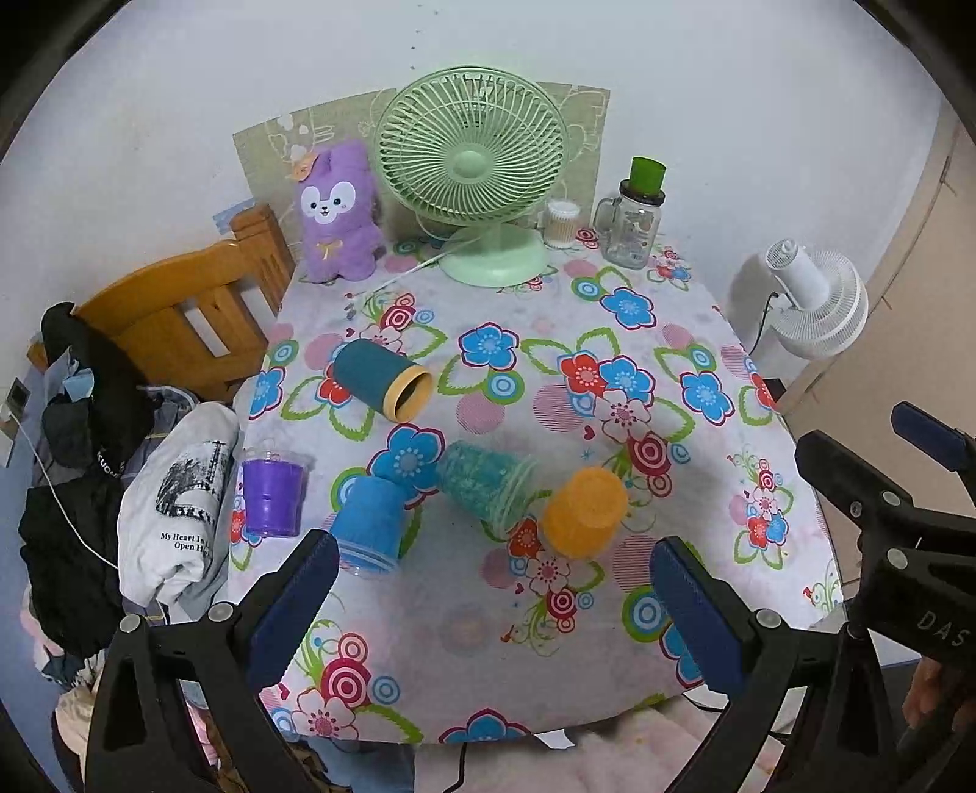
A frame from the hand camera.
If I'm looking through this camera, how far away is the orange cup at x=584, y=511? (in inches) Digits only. 10.9
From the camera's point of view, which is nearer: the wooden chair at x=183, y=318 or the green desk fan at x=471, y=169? green desk fan
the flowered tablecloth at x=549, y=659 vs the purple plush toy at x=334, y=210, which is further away purple plush toy
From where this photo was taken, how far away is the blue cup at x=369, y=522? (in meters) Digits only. 0.293
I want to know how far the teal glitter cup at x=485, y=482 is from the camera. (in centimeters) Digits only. 30.7
